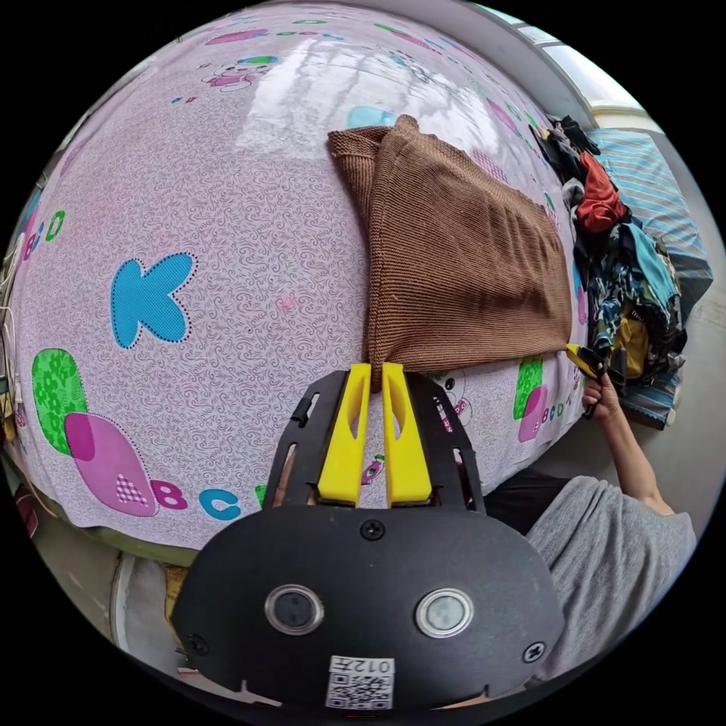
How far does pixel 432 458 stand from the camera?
0.07 metres

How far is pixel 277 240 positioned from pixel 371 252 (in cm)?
7.8

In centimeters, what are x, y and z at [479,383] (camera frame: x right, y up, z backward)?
(15.9, -2.0, -27.0)

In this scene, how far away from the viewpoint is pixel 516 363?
11.86 inches

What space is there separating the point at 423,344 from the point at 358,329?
6.5 centimetres

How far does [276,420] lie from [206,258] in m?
0.15

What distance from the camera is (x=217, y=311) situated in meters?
0.14

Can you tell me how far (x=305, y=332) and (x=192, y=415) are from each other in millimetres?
122

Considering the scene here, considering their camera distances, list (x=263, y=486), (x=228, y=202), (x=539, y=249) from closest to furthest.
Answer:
1. (x=228, y=202)
2. (x=263, y=486)
3. (x=539, y=249)

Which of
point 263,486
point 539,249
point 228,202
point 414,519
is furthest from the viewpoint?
point 539,249

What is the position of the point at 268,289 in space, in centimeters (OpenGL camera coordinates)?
(-7.7, 6.4, -15.4)

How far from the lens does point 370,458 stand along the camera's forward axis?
0.22m

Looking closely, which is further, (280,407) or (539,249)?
(539,249)

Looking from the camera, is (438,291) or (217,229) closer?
(217,229)

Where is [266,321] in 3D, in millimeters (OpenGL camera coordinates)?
(-79, 38, -158)

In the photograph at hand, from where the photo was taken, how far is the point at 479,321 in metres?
0.24

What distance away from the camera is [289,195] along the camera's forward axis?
14.2 centimetres

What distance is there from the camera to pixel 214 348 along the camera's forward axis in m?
0.14

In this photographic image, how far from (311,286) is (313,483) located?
5.94 inches

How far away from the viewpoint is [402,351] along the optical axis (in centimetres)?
19.7

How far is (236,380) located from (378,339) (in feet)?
0.40

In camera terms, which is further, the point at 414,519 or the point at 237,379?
the point at 237,379

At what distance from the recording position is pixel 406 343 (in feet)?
0.64
